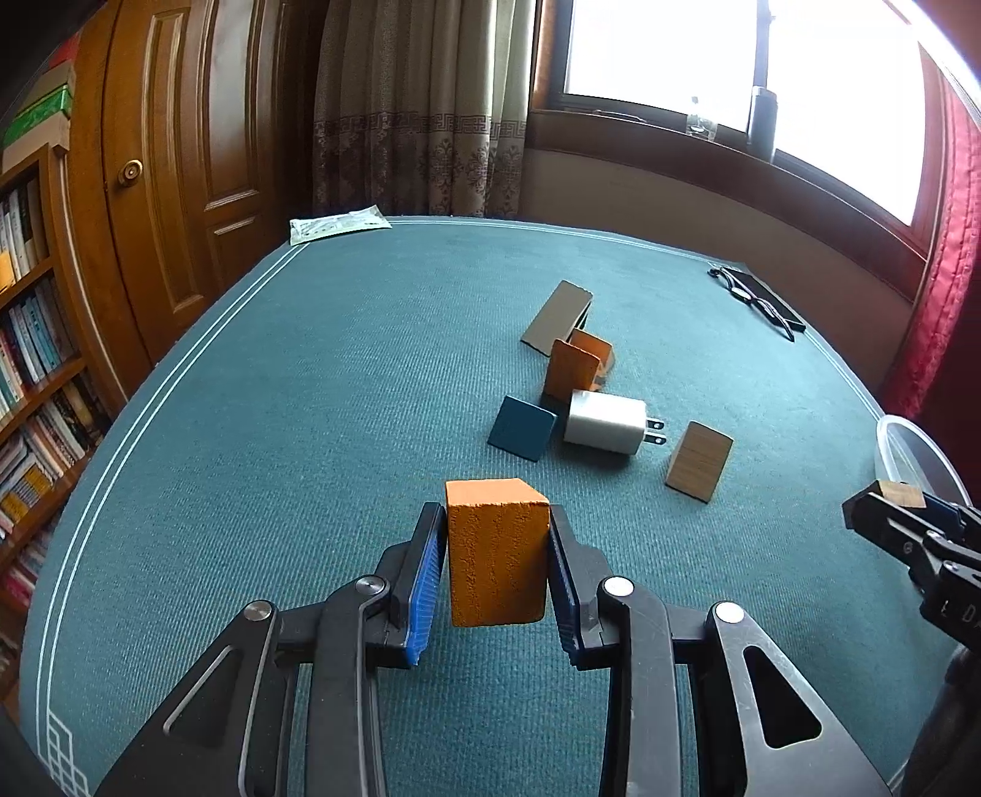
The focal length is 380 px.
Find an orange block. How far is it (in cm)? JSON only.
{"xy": [498, 518], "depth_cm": 10.1}
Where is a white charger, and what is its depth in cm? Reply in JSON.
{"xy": [607, 422], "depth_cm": 19.0}
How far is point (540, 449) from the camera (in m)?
0.194
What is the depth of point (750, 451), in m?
0.211
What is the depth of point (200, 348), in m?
0.245
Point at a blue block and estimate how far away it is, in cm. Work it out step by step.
Pixel: (522, 427)
Edge pixels: (496, 418), (549, 439)
Size in pixels = sqrt((549 - 496)^2 + (439 - 418)^2) = 57 px
Actual size: about 3.0 cm
Distance = focal length * actual size / size in pixels = 380 * 3.0 / 57 = 20.0 cm
